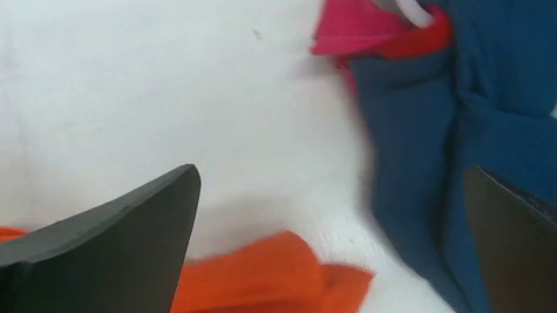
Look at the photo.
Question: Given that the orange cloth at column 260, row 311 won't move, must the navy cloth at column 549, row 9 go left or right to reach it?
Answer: left

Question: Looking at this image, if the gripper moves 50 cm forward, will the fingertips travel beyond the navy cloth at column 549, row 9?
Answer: yes

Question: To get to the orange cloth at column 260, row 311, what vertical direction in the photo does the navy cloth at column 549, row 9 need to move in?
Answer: down

